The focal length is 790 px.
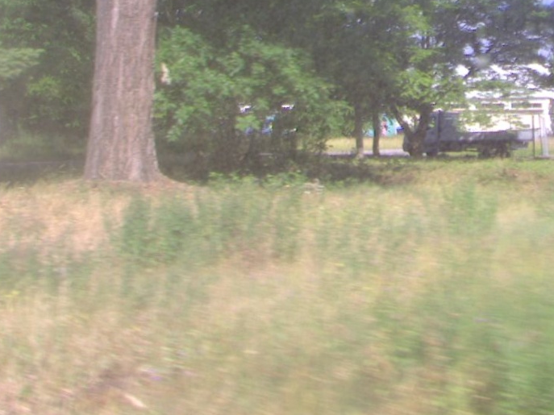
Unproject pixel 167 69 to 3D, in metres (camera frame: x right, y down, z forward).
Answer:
(-1.65, -2.06, 12.64)

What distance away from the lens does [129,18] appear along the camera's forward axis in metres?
12.5

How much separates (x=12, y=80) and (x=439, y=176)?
8.94 m

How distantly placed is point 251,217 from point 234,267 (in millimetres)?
589

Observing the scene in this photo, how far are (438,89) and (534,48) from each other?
8.83 meters

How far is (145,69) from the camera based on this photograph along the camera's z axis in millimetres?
12753

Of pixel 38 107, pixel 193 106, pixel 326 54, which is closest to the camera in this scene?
pixel 193 106

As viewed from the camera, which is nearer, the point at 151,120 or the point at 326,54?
the point at 151,120

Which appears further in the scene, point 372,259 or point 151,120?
point 151,120

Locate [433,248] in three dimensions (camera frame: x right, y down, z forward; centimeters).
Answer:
(149, 38, 742)

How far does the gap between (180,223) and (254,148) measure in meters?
10.4

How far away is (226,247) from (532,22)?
21.7 metres

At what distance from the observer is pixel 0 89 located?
11.4m

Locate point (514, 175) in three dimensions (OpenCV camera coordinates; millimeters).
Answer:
(5260, -656, 16967)

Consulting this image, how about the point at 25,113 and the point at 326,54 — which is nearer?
the point at 326,54

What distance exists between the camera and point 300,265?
7.33 metres

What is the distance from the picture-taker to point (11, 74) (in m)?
11.1

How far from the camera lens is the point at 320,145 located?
71.9 feet

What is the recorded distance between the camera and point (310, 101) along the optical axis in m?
13.4

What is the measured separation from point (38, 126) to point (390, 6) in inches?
1743

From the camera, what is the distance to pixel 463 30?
89.1 feet

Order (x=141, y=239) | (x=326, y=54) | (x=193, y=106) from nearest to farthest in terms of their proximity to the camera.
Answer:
(x=141, y=239) → (x=193, y=106) → (x=326, y=54)

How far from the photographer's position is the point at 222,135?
59.2ft
